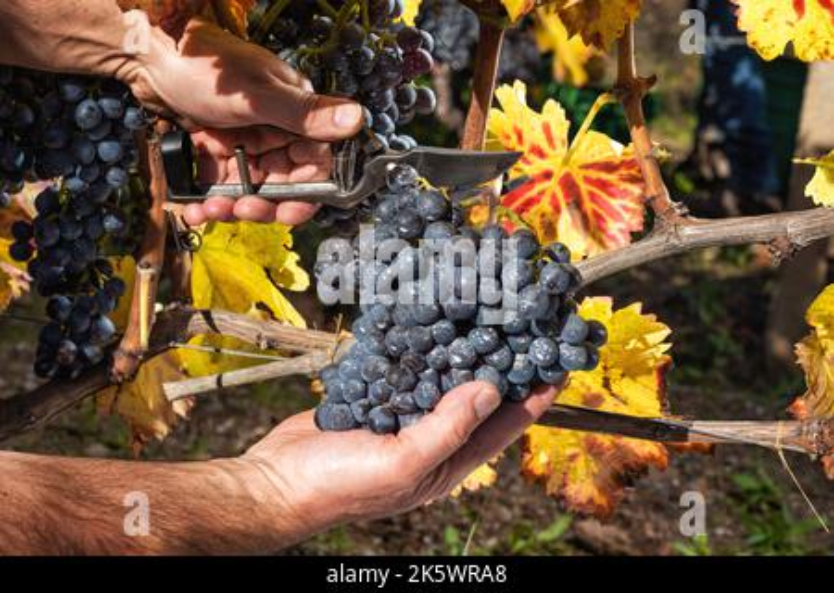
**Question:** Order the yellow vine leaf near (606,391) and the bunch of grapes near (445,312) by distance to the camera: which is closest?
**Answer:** The bunch of grapes

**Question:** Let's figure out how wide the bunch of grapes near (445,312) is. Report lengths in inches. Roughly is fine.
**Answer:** Around 5 inches

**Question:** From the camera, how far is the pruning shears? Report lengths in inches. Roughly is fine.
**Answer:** Around 45 inches

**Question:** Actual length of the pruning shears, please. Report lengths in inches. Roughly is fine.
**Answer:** Around 8 inches

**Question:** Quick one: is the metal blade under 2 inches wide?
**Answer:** Yes

